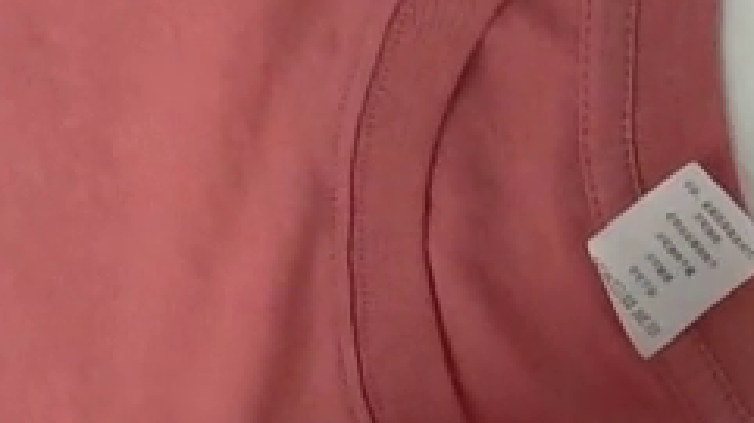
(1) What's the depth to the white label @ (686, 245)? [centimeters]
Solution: 24.4 centimeters
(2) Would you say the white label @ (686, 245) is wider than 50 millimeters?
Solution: No
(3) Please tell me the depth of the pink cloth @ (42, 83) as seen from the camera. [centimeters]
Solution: 27.8 centimeters
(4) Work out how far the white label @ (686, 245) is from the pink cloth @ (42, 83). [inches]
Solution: 5.9 inches
